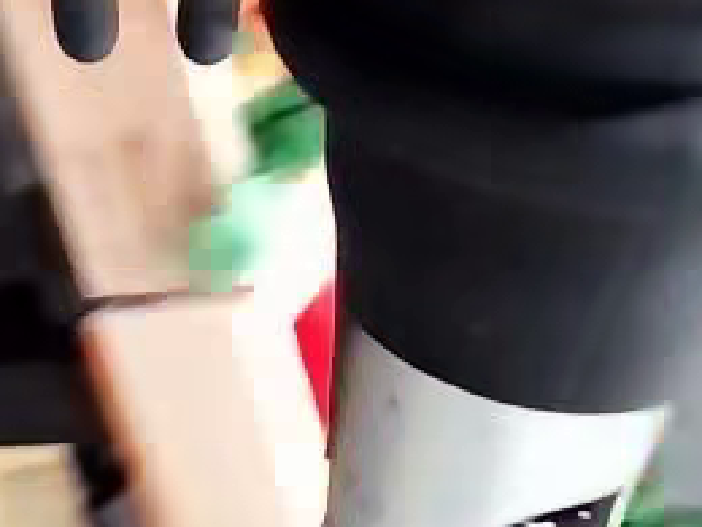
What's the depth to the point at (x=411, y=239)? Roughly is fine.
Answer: Around 7 cm.
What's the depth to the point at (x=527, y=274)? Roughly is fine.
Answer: Around 7 cm.
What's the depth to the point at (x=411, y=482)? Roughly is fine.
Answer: Around 9 cm.
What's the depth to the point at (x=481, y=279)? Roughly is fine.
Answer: Around 7 cm.
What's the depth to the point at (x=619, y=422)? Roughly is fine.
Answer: Around 8 cm.
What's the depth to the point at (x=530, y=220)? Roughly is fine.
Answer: Around 7 cm.
